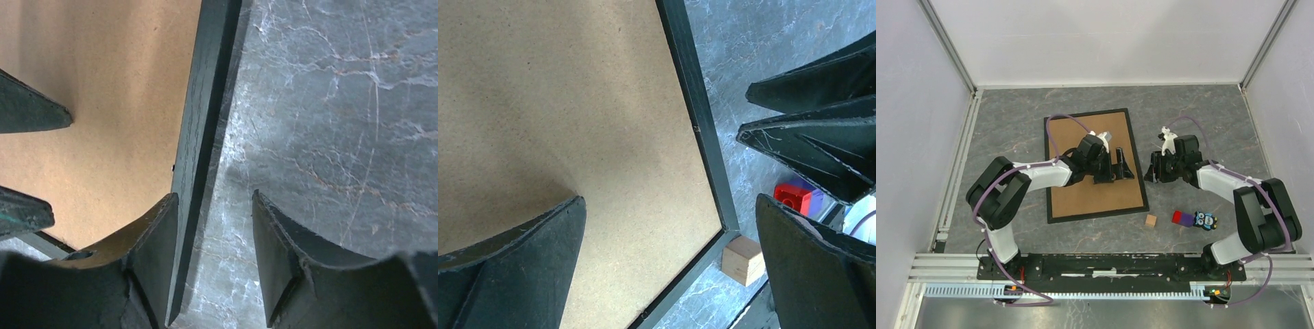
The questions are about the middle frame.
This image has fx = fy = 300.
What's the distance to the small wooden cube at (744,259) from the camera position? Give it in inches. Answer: 10.4 in
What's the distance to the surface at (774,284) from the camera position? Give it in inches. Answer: 4.6 in
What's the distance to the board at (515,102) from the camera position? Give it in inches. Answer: 5.3 in
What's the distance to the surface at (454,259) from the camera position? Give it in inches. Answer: 3.0 in
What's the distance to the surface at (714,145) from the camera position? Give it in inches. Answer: 8.7 in
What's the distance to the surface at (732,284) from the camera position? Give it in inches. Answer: 11.7 in
